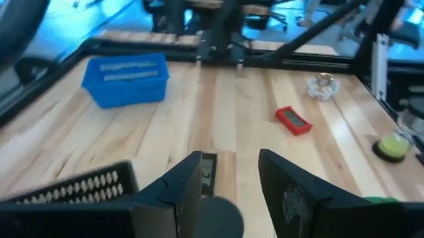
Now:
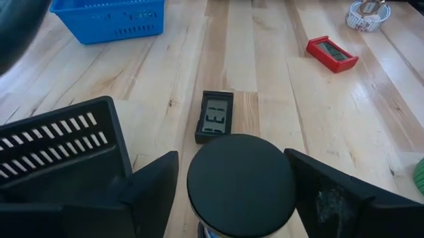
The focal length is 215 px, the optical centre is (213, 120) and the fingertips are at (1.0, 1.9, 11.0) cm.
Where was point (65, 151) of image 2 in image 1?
[93, 199]
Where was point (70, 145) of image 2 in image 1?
[97, 195]
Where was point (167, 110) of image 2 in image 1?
[167, 165]
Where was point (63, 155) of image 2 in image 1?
[92, 201]
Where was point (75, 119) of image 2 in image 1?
[104, 177]
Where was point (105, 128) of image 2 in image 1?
[123, 182]
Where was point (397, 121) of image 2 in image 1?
[338, 176]
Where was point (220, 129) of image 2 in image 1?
[206, 182]
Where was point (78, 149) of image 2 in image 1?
[101, 198]
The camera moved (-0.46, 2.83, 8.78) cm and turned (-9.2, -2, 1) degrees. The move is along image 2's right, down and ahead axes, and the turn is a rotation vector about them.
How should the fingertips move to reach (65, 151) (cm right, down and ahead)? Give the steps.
Same point in image 1: (93, 199)
Lens distortion: small
Corrected for the turn = (93, 199) rotated by (9.2, 2, -1) degrees = (109, 163)
Parallax in x = 109 - 65 = 44 px
Pixels from centre = 109 - 213 = -104 px
Depth = (focal length * move right - pixels from centre * move ahead) / parallax = (215 * (-0.46) - (-104) * 8.78) / 44 = (-98.9 - (-913.12)) / 44 = 814.22 / 44 = 18.5 cm
Right of the camera = (x - centre x) * depth / focal length = (65 - 213) * 18.5 / 215 = -12.7 cm
Down from the camera = (y - centre y) * depth / focal length = (151 - 120) * 18.5 / 215 = 2.7 cm
Offset = (right, down, depth) - fingertips = (-12.7, 2.7, 18.5) - (1.0, 1.9, 11.0) = (-13.7, 0.8, 7.5) cm
Would closing now pinch that exact spot? no
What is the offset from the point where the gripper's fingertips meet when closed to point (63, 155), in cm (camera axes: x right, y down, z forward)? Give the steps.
Same point in image 1: (92, 201)
Lens distortion: small
Corrected for the turn = (92, 201) rotated by (9.2, 2, -1) degrees = (108, 164)
Parallax in x = 108 - 63 = 45 px
Pixels from centre = 108 - 213 = -105 px
Depth = (focal length * move right - pixels from centre * move ahead) / parallax = (215 * (-0.46) - (-105) * 8.78) / 45 = (-98.9 - (-921.9)) / 45 = 823 / 45 = 18.3 cm
Right of the camera ~ -12.9 cm
Down from the camera ~ 2.9 cm
Offset = (right, down, depth) - fingertips = (-12.9, 2.9, 18.3) - (1.0, 1.9, 11.0) = (-13.9, 1.0, 7.3) cm
Would closing now pinch that exact spot? no
